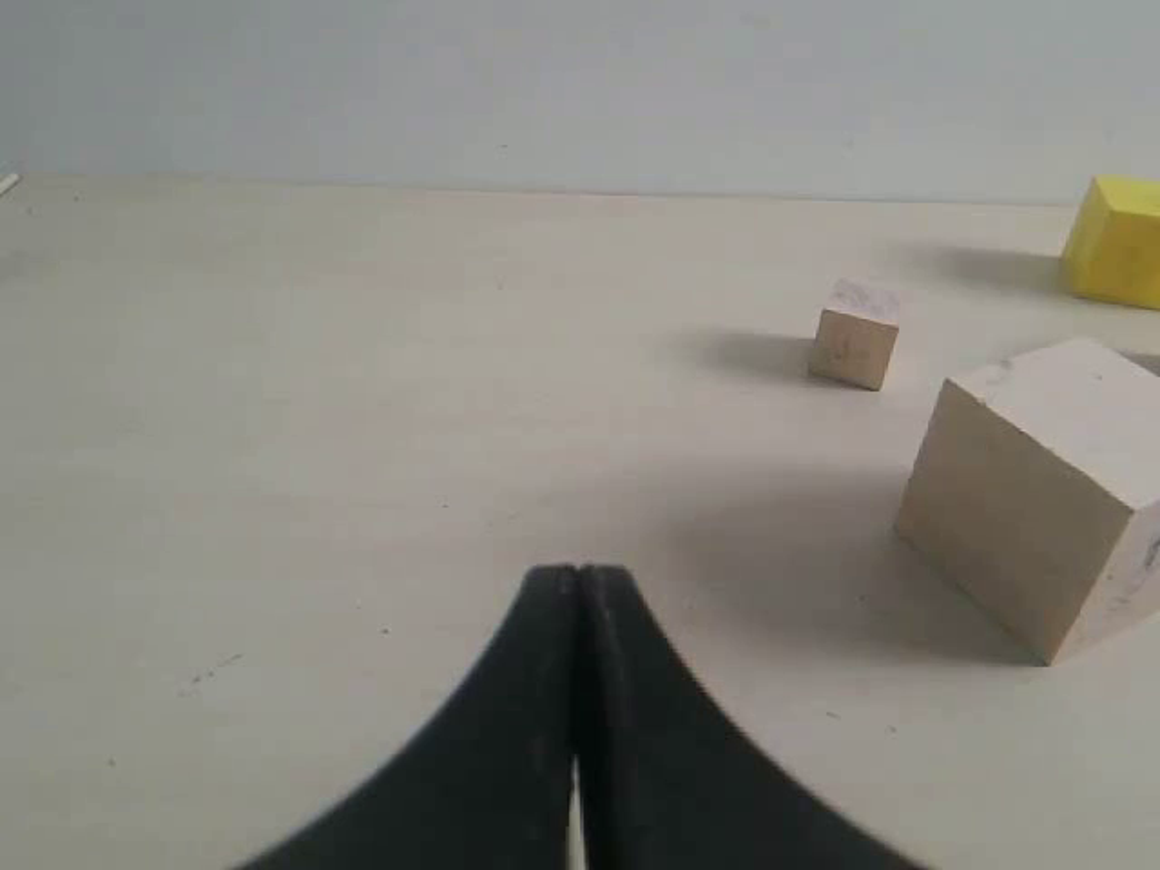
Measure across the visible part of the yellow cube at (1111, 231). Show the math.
Physical size: about 8.0 cm
Edge pixels: (1111, 176), (1111, 299)
Size in pixels = 299 - 176 = 123 px
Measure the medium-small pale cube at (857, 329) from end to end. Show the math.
Physical size: about 5.2 cm
Edge pixels: (843, 382), (869, 287)
Size in pixels = sqrt((869 - 843)^2 + (382 - 287)^2) = 98 px
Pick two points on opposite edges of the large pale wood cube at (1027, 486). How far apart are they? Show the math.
Physical size: about 11.0 cm
Edge pixels: (1027, 354), (1027, 644)
Size in pixels = 644 - 354 = 290 px
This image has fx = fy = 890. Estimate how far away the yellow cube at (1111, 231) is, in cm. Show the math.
Depth = focal length * physical size / size in pixels = 890 * 8.0 / 123 = 57.9 cm
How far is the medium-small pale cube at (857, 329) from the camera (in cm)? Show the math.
Depth = focal length * physical size / size in pixels = 890 * 5.2 / 98 = 47.2 cm
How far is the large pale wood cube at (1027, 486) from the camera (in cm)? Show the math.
Depth = focal length * physical size / size in pixels = 890 * 11.0 / 290 = 33.8 cm
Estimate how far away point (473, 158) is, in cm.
65.1
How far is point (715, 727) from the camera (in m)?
0.079
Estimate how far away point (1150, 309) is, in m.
0.559
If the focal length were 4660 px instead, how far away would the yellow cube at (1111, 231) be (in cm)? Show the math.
Depth = focal length * physical size / size in pixels = 4660 * 8.0 / 123 = 303.1 cm
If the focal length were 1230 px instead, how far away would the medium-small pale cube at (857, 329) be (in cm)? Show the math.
Depth = focal length * physical size / size in pixels = 1230 * 5.2 / 98 = 65.3 cm
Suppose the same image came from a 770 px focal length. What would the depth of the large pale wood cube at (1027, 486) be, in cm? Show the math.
Depth = focal length * physical size / size in pixels = 770 * 11.0 / 290 = 29.2 cm
